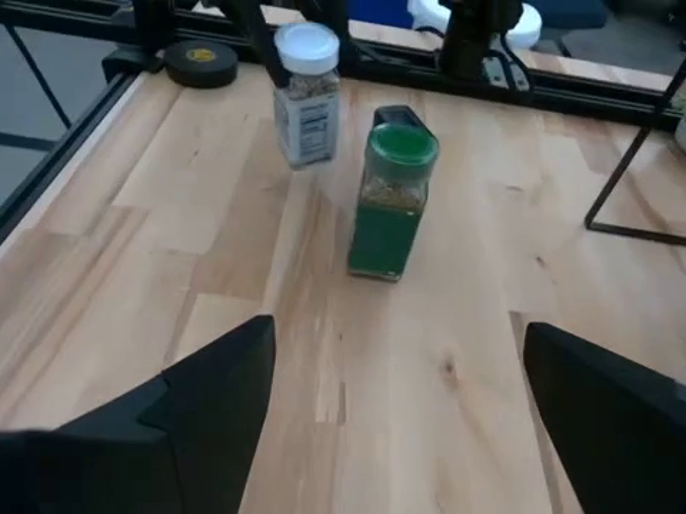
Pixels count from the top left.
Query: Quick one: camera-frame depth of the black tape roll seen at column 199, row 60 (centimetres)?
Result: I'd estimate 50.6cm.
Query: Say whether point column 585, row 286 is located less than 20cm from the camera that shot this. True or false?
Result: False.
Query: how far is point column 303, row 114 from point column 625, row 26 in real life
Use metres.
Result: Looks like 4.401m.
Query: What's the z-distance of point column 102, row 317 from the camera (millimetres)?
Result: It's 297mm away.
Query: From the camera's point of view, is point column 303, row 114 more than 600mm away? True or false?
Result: False.
